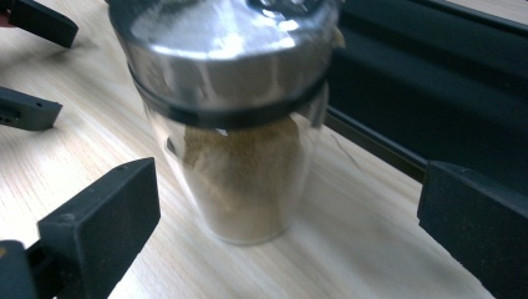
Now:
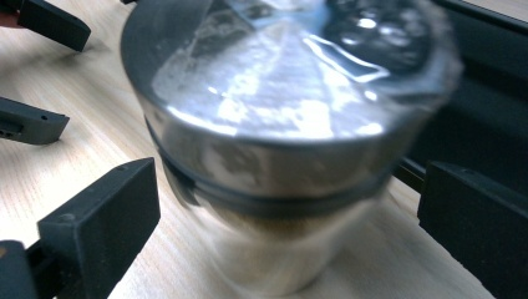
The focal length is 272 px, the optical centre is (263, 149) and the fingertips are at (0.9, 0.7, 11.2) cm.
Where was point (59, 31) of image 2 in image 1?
[48, 29]
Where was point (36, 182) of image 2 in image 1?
[35, 164]
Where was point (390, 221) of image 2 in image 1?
[352, 182]
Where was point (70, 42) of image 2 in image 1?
[59, 40]
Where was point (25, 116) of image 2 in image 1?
[21, 103]
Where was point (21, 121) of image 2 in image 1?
[18, 108]
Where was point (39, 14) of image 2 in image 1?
[28, 13]
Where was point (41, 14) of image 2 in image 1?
[31, 13]
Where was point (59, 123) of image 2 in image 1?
[52, 110]
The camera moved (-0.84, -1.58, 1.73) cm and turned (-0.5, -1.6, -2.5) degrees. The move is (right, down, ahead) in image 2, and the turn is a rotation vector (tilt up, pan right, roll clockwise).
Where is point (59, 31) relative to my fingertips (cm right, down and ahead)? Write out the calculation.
Match in image 1: (48, 29)
Lens distortion: small, but the point shifts too little to triangulate reliably
Estimated depth ~ 18.6 cm
Right of the camera ~ -14.2 cm
Down from the camera ~ -8.1 cm
From the fingertips = (right, down, depth) - fingertips = (-14.2, -8.1, 18.6) - (0.9, 0.7, 11.2) = (-15.1, -8.8, 7.4) cm
Would the fingertips close on that exact spot? no
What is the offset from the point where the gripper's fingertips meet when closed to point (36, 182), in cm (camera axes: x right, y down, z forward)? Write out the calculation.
Match in image 1: (35, 164)
Lens distortion: small
Corrected for the turn = (35, 164) rotated by (0.5, 1.6, 2.5) degrees = (47, 152)
Disparity in y = 152 - 182 = -30 px
Pixels from centre = 152 - 149 = 3 px
Depth = (focal length * move down - pixels from centre * move ahead) / disparity = (272 * (-1.58) - 3 * 1.73) / (-30) = (-429.76 - 5.19) / (-30) = -434.95 / (-30) = 14.5 cm
Right of the camera ~ -12.3 cm
Down from the camera ~ 1.8 cm
From the fingertips = (right, down, depth) - fingertips = (-12.3, 1.8, 14.5) - (0.9, 0.7, 11.2) = (-13.2, 1.1, 3.3) cm
Would the fingertips close on that exact spot? no
